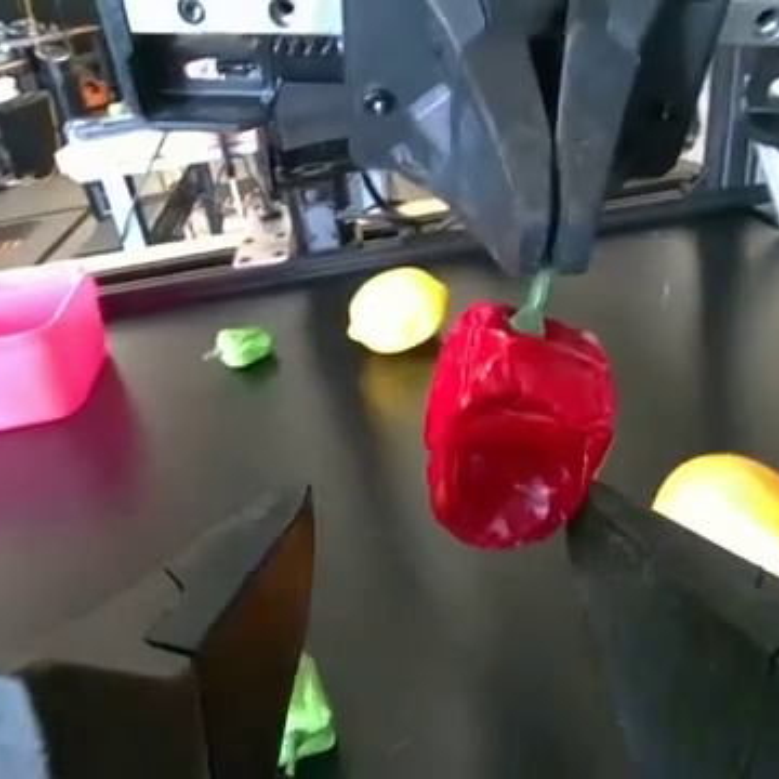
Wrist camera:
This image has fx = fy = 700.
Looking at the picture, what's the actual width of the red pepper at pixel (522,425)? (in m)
0.026 metres
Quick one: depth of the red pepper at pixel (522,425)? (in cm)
9.5 centimetres
